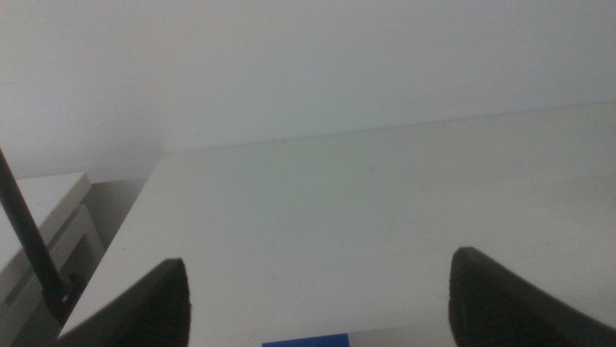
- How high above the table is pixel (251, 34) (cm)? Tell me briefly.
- Measured up from the table, pixel (251, 34) is at 15.9 centimeters.
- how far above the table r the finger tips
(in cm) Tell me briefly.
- The tool tip's height over the table is 17.5 centimeters.
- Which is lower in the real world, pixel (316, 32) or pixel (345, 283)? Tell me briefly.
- The one that's lower is pixel (345, 283).
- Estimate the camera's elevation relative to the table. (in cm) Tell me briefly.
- The lens's height over the table is 25.6 centimeters.
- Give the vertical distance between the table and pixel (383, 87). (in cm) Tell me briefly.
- Relative to the table, the height of pixel (383, 87) is 6.5 centimeters.
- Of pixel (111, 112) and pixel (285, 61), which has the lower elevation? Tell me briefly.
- Of pixel (111, 112) and pixel (285, 61), pixel (111, 112) is lower.
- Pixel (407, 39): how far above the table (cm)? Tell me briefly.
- Measured up from the table, pixel (407, 39) is at 12.7 centimeters.
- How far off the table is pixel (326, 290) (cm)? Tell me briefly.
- Pixel (326, 290) is 0.0 centimeters above the table.
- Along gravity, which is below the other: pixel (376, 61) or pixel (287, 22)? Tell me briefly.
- Of pixel (376, 61) and pixel (287, 22), pixel (376, 61) is lower.
